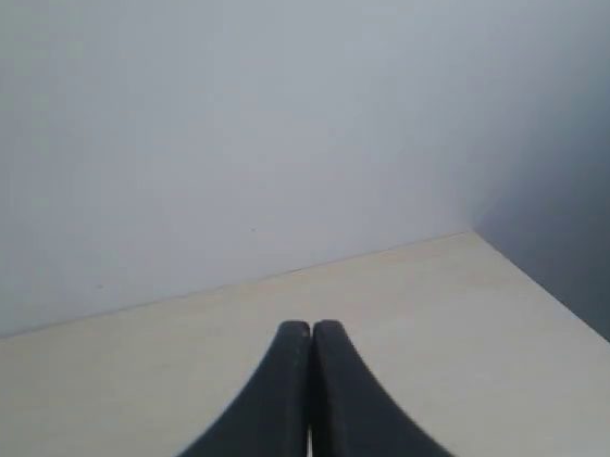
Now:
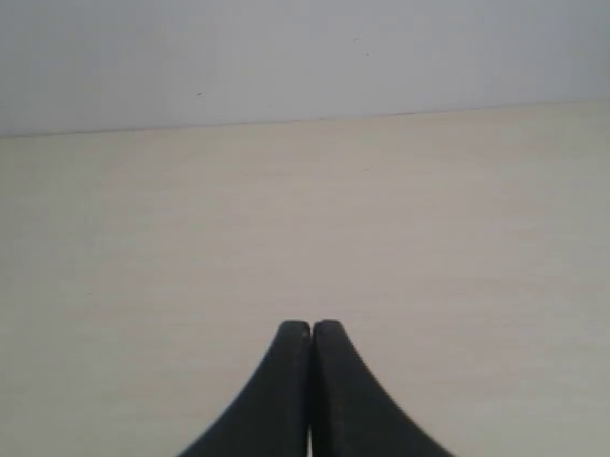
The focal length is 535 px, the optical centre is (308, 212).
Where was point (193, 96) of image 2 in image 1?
[111, 295]
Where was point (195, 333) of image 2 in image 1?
out of view
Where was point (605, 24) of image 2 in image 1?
[452, 185]
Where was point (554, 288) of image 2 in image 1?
hidden
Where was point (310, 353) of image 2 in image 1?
on the gripper
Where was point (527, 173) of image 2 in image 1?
[415, 329]
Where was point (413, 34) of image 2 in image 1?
[301, 215]
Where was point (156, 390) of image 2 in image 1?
out of view
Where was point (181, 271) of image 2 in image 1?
out of view
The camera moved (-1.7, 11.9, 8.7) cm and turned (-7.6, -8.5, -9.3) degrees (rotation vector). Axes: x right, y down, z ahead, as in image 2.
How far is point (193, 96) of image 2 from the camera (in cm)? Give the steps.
In image 1: (111, 295)
Lens distortion: small
Without the rotation = (111, 295) rotated by (7.6, 8.5, 9.3) degrees = (193, 197)
Parallax in y = 197 - 96 = 101 px
Pixels from centre = 197 - 212 = -15 px
Depth = (focal length · move down - pixels from centre · move ahead) / parallax = (535 · 11.9 - (-15) · 8.7) / 101 = (6366.5 - (-130.5)) / 101 = 6497 / 101 = 64.3 cm
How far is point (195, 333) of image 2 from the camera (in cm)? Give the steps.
In image 1: out of view, so can't triangulate
Estimated depth ≈ 37.5 cm
